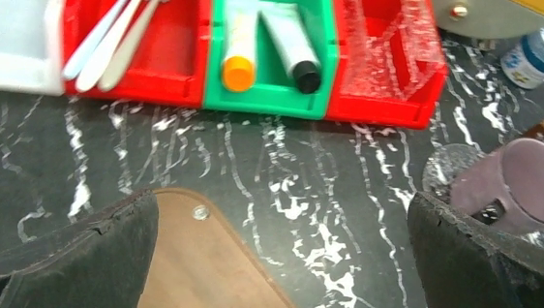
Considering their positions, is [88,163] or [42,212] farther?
[88,163]

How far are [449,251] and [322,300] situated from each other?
0.951ft

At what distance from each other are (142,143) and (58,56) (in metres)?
0.101

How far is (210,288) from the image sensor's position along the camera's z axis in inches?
13.23

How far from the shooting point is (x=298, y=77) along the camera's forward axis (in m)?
0.390

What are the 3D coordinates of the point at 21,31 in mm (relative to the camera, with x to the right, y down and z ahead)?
(-241, -118, 409)

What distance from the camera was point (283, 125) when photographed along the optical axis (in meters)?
0.442

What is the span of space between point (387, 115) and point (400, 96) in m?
0.048

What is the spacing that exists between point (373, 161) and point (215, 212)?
0.613 ft

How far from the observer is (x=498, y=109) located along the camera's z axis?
528 millimetres

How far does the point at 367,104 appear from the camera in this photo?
0.429 metres

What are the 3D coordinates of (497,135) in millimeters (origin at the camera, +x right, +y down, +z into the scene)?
(282, -24, 510)

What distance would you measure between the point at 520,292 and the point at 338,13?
0.378 meters

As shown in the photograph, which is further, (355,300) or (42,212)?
(355,300)

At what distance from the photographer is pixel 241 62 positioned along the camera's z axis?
37.2 centimetres

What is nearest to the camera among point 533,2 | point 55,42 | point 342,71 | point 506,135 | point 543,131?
point 55,42

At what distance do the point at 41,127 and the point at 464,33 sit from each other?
49.9 centimetres

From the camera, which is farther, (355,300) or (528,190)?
(528,190)

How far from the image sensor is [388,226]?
0.424 meters

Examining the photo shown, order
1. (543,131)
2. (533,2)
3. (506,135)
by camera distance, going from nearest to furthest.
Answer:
(543,131) → (533,2) → (506,135)

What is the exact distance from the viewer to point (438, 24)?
1.734ft

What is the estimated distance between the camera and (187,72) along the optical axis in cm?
43.3

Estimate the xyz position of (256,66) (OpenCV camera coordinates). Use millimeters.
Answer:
(-16, -95, 455)
